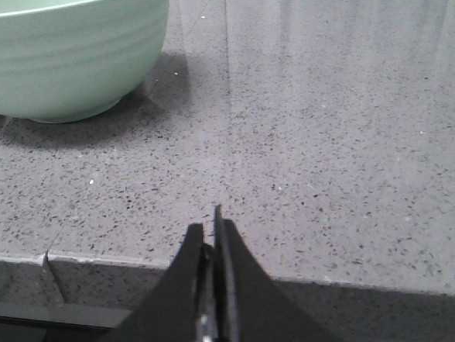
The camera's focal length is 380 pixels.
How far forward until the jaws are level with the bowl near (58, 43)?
About 13.1 cm.
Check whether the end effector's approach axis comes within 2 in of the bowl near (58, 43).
Nope.
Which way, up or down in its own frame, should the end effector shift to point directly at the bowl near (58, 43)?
Up.
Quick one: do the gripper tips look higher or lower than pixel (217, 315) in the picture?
Higher.
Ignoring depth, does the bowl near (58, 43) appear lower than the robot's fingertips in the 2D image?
Nope.
